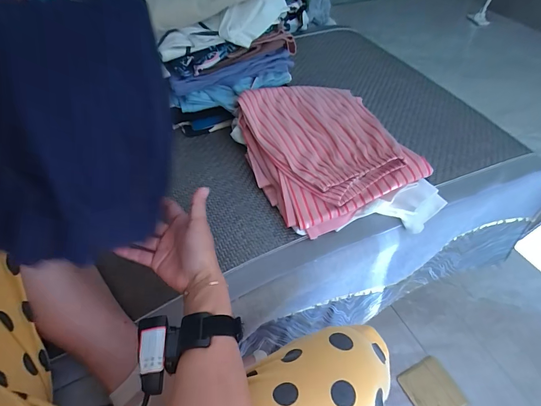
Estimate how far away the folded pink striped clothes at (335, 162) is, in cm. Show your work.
Endpoints: (260, 88), (341, 228)
Actual size ≈ 27.9 cm
Size in the image = √((341 - 260)² + (228 - 88)²) = 162 px
Focal length ≈ 320 px
Depth = focal length × actual size / size in the image = 320 × 27.9 / 162 = 55.1 cm
